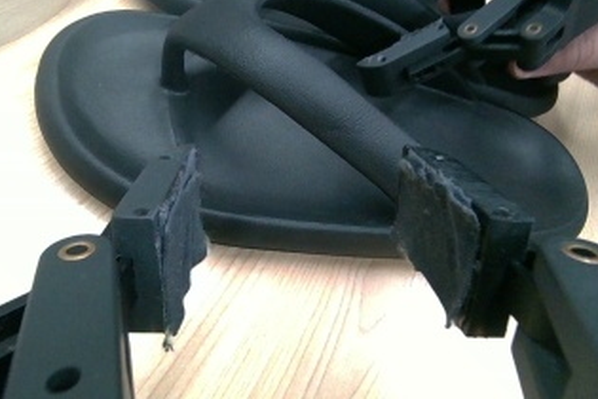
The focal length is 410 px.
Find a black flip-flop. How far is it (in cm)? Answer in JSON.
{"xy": [147, 76], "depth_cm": 18.8}
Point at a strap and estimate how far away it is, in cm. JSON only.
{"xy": [221, 31], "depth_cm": 15.9}
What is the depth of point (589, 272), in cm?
6.4
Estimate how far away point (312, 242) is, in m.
0.171
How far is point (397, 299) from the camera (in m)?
0.188
